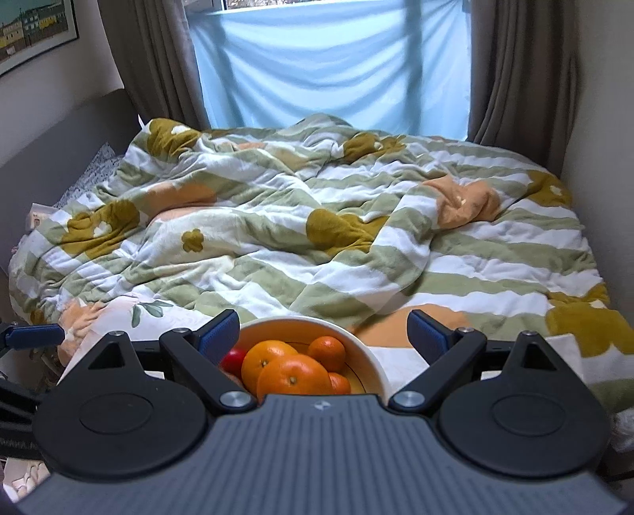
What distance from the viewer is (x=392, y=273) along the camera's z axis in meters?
0.522

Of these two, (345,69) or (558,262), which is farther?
(345,69)

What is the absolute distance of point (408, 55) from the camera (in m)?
1.036

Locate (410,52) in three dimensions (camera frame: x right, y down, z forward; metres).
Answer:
(0.385, -0.813, 1.027)

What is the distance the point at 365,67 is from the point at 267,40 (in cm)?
47.0

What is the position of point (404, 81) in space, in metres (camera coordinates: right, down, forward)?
(0.369, -0.711, 1.124)

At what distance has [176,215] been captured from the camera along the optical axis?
765 mm

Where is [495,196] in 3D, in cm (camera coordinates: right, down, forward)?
(46.8, -12.5, 68.5)

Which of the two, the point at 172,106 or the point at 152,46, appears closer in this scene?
the point at 152,46

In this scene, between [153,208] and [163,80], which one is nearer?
[153,208]

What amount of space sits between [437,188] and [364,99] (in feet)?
2.386

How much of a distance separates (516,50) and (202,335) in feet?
4.079

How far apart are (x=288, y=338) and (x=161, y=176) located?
0.858 metres

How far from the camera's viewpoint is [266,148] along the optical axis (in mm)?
933

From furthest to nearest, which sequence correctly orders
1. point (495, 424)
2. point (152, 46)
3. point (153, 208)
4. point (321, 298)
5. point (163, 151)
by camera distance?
point (152, 46), point (163, 151), point (153, 208), point (321, 298), point (495, 424)

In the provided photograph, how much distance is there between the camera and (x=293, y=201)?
74.0cm

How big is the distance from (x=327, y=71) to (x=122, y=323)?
125.5cm

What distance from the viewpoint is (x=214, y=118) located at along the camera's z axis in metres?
1.412

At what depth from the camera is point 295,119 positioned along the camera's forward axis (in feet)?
4.437

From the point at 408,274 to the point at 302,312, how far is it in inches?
8.43

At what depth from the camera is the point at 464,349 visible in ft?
0.252

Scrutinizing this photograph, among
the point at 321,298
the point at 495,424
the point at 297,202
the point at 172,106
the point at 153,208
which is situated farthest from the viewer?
the point at 172,106

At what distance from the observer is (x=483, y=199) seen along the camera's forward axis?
686 millimetres
